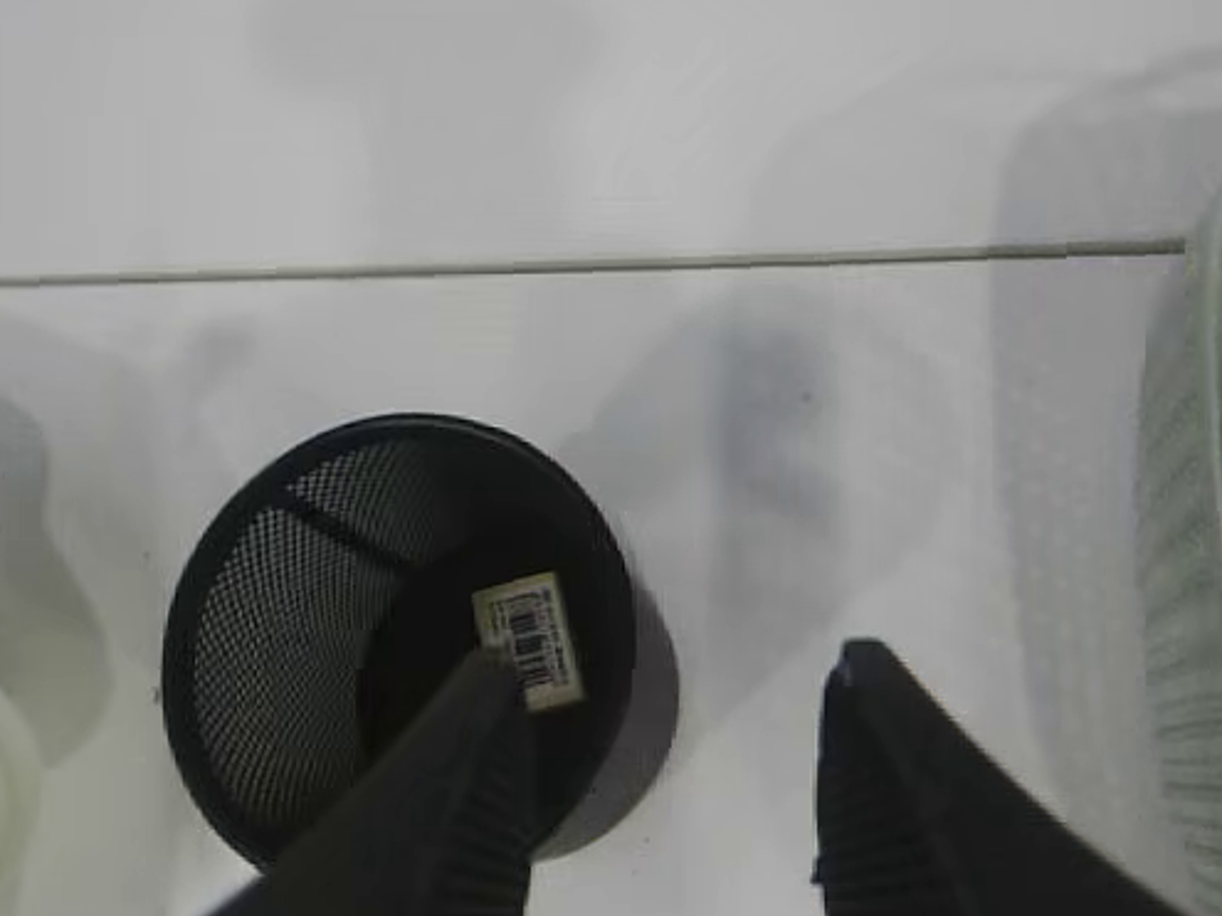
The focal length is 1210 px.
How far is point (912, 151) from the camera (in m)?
0.337
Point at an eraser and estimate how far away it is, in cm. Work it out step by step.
Location: (529, 633)
Edge pixels: (512, 580), (543, 712)
Size in the image = √((543 − 512)² + (712 − 580)²) = 136 px
Real size ≈ 3.3 cm
Distance = focal length × real size ÷ size in the image = 1210 × 3.3 ÷ 136 = 29.4 cm
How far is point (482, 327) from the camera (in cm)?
33.5
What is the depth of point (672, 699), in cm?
30.0
